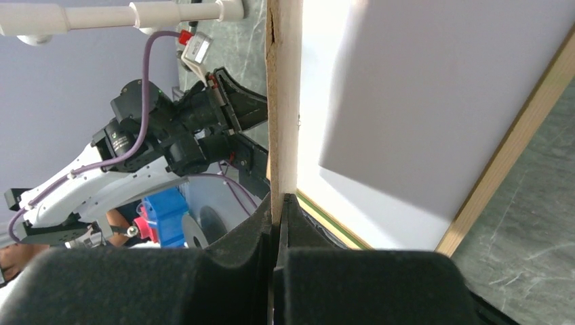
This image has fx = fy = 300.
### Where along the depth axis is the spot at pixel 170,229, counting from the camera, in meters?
It's about 1.056 m away.

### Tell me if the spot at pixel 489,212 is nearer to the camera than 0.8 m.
Yes

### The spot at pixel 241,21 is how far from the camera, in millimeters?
The camera is 537 mm from the spot at pixel 241,21.

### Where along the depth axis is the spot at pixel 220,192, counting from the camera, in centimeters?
Estimated at 82.8 cm.

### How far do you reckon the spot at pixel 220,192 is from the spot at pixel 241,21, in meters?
~0.465 m

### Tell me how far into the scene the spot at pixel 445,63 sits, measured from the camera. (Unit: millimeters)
Maybe 304 mm.

